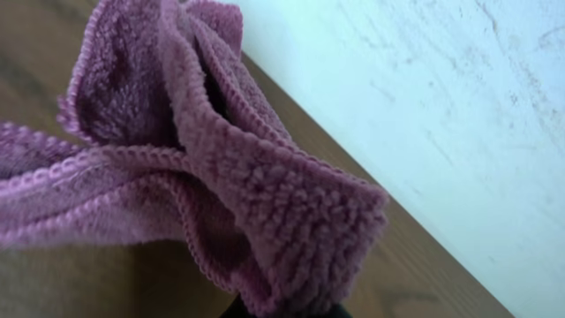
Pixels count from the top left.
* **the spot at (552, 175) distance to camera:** 27 cm
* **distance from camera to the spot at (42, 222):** 12 cm
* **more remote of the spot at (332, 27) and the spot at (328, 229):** The spot at (332, 27)
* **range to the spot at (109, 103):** 13 cm
